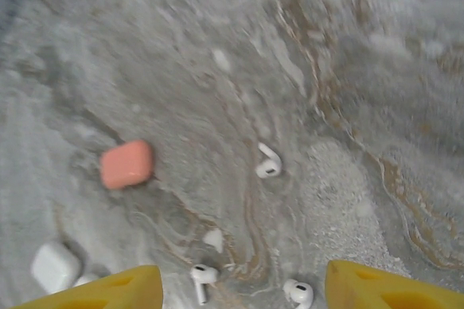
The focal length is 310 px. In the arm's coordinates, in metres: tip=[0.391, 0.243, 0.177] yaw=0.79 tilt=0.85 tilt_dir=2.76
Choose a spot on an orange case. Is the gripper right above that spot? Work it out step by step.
Orange case: pixel (126, 163)
Going straight down, the gripper lands at: (327, 267)
Error right in the picture: about -0.183 m
Error up in the picture: about 0.101 m
Picture right, in the arm's axes = (cos(yaw), sin(yaw)) = (cos(0.79), sin(0.79)) = (0.704, 0.710)
Picture up, in the arm's axes = (-sin(yaw), cos(yaw)) = (-0.710, 0.704)
Move = error right * picture right + error up * picture up = -0.183 * (0.704, 0.710) + 0.101 * (-0.710, 0.704) = (-0.201, -0.059) m
New position = tip + move = (0.391, 0.243) + (-0.201, -0.059) = (0.190, 0.184) m
Length of the move = sqrt((-0.201)^2 + (-0.059)^2) = 0.209 m
Lined up (within 0.02 m)? 0.209 >= 0.02, so no
